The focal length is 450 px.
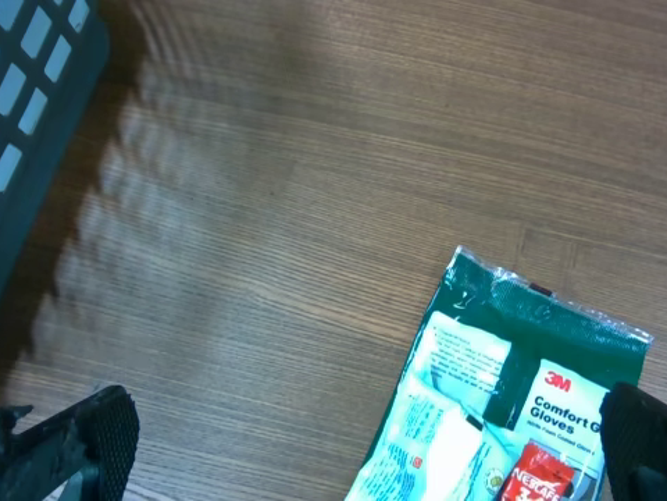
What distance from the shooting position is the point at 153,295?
299 millimetres

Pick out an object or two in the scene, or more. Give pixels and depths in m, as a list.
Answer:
- glove pack [559,383]: 0.259 m

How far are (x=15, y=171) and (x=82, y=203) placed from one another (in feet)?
0.150

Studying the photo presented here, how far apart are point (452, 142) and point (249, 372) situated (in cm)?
20.6

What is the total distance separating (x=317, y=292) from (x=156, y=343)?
0.344 feet

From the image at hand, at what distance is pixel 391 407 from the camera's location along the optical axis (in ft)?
0.873

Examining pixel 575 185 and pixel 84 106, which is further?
pixel 84 106

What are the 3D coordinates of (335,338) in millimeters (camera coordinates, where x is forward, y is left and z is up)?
(286, -2, -56)

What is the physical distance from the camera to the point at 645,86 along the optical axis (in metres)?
0.319

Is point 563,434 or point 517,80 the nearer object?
point 563,434

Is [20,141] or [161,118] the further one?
[161,118]

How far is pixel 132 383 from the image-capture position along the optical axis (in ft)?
0.939

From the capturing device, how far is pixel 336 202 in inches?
12.14

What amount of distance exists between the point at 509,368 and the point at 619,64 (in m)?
0.249

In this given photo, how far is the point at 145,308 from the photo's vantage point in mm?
297

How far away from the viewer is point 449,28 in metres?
0.339

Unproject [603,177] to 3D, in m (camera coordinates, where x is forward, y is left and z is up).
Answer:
(0.303, -0.192, 0.052)

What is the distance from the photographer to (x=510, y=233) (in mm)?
297
